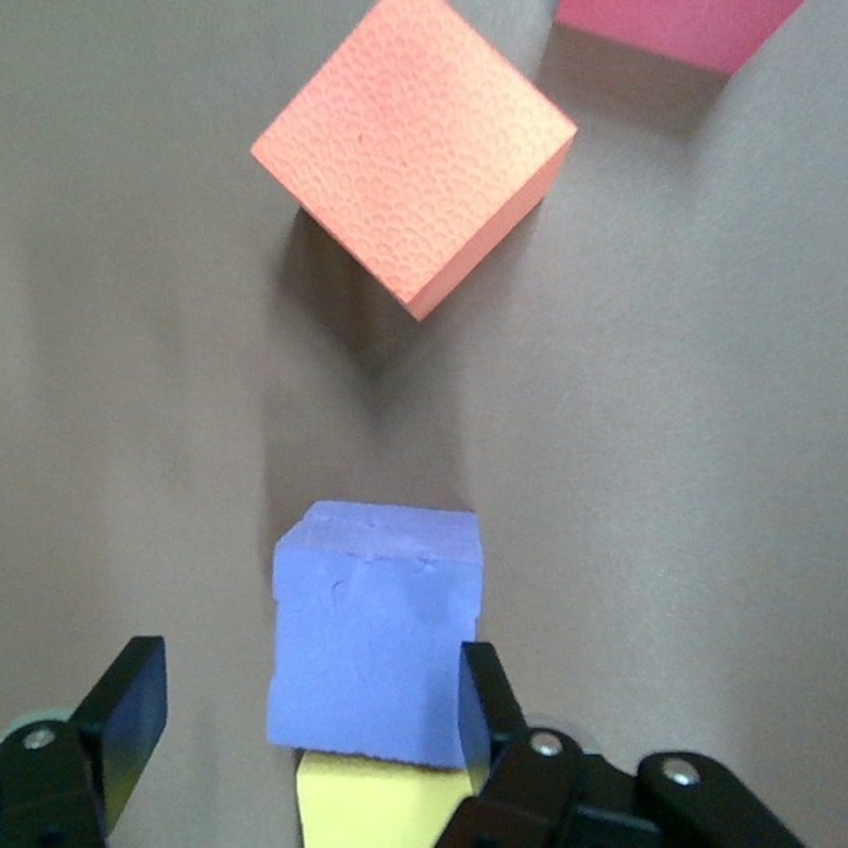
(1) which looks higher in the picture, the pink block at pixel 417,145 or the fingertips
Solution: the pink block at pixel 417,145
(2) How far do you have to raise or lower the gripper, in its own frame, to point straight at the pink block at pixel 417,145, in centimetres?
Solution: up by 13.3
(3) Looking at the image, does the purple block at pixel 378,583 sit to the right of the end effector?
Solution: yes
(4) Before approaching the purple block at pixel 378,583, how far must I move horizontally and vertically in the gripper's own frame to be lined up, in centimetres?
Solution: right by 1.7 / up by 2.0
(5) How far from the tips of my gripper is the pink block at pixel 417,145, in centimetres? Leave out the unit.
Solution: 13.7
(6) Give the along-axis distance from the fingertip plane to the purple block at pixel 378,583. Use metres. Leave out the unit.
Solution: 0.019
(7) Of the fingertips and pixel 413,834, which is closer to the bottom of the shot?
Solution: pixel 413,834
